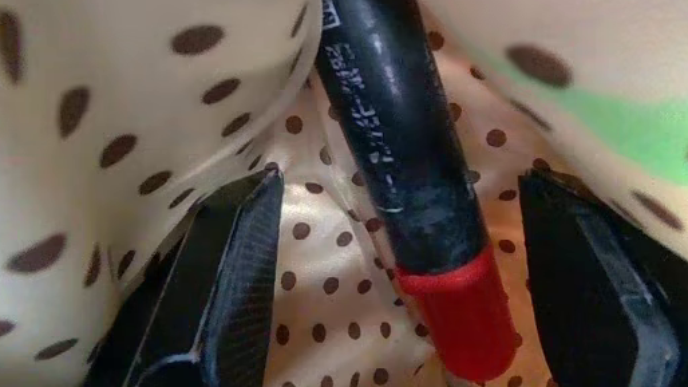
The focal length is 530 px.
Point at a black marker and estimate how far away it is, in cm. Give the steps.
Position in the image: (387, 134)
Edge pixels: (351, 148), (451, 117)
Span in the image = √((451 − 351)² + (148 − 117)²) = 105 px
Physical span ≈ 2.0 cm
Distance = focal length × physical span ÷ span in the image = 530 × 2.0 ÷ 105 = 10.1 cm
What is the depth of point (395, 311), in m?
0.15
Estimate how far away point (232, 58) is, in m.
0.07
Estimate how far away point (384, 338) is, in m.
0.15
